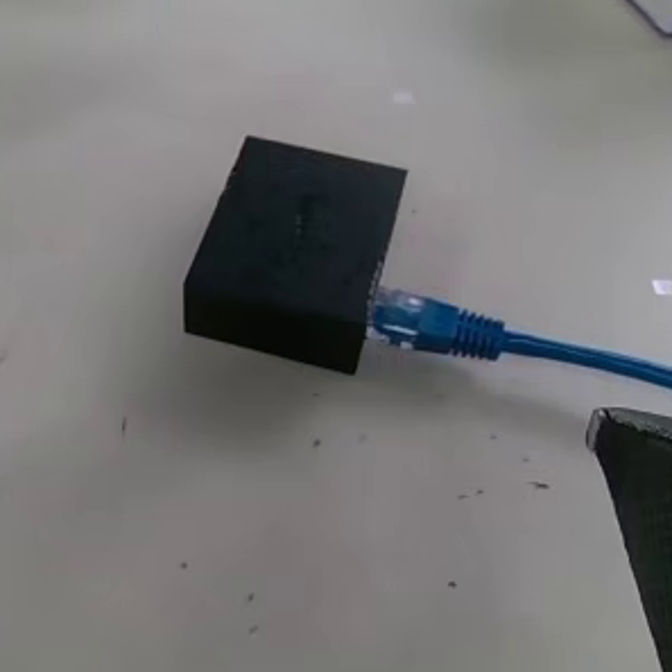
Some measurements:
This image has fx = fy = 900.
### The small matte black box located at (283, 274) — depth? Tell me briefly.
The small matte black box located at (283, 274) is at a depth of 20.1 centimeters.

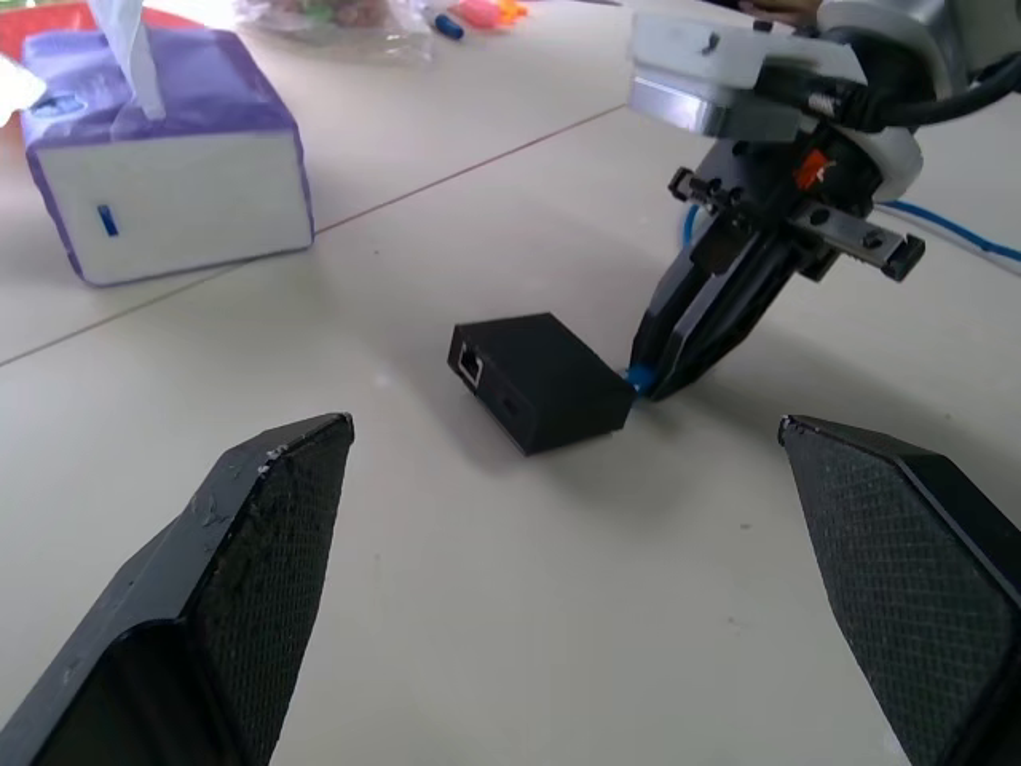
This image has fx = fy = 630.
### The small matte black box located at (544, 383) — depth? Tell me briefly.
The small matte black box located at (544, 383) is at a depth of 20.4 centimeters.

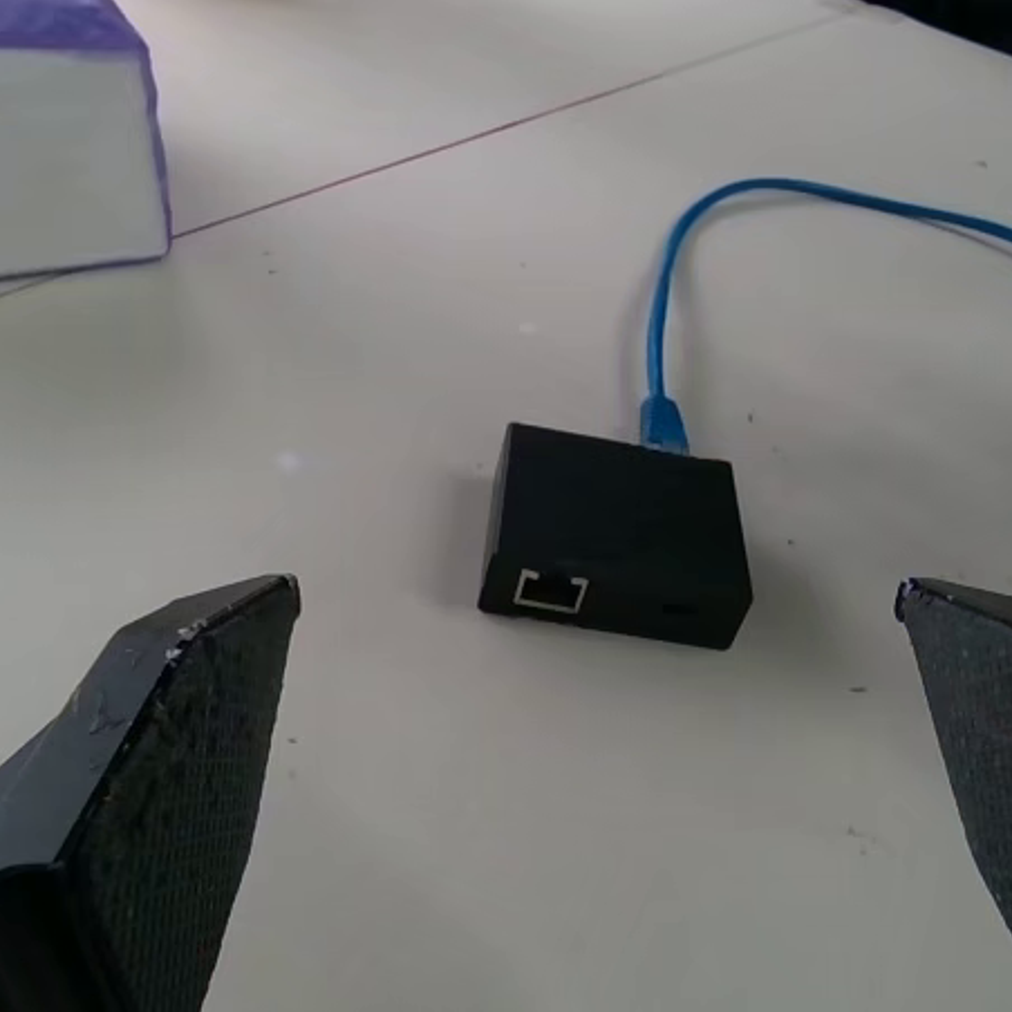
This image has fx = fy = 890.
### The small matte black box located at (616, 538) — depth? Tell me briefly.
The small matte black box located at (616, 538) is at a depth of 18.0 centimeters.

